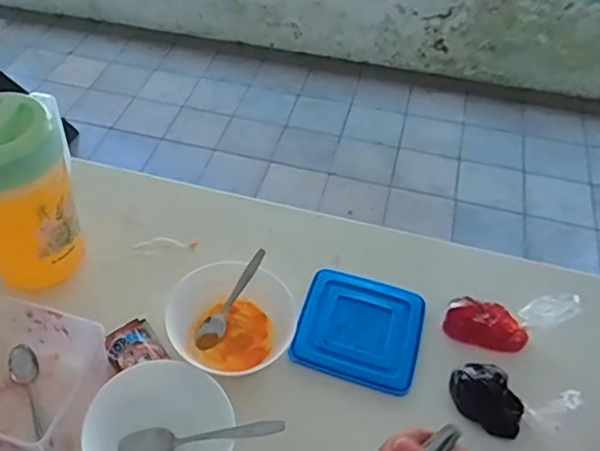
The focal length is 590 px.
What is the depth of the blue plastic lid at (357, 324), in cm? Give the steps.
Edges: (299, 314), (419, 351)
True size ≈ 14.6 cm
Size in the image = √((419 - 299)² + (351 - 314)²) = 126 px
Distance from the camera = focal length · true size / size in the image = 590 · 14.6 / 126 = 68.4 cm
